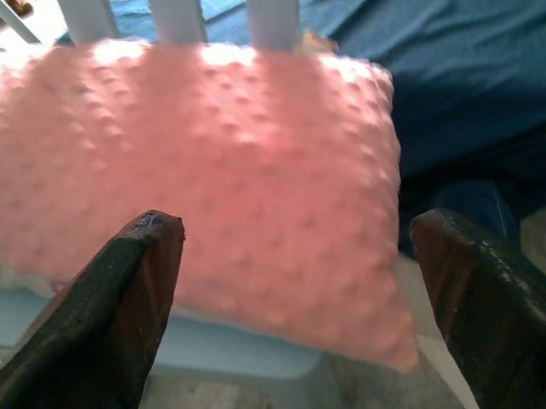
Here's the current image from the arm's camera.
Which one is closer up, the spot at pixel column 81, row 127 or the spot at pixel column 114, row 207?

spot at pixel column 114, row 207

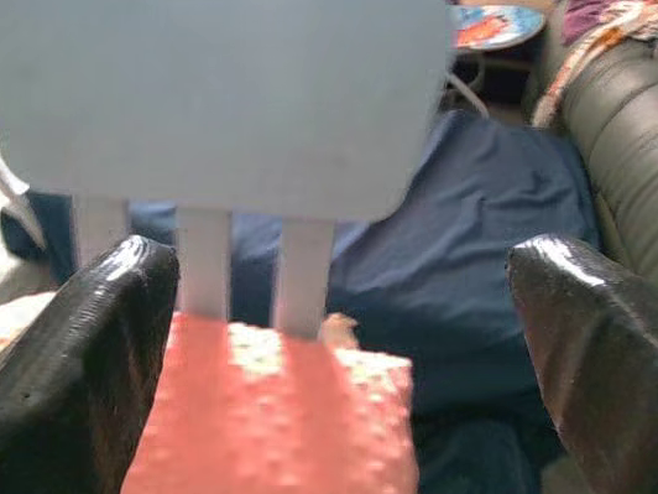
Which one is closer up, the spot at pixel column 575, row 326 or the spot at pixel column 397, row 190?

spot at pixel column 575, row 326

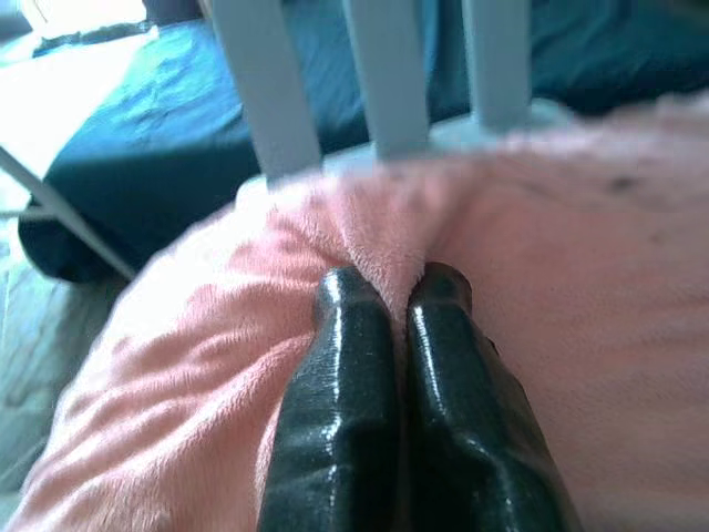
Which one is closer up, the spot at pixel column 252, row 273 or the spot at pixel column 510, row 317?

spot at pixel column 510, row 317

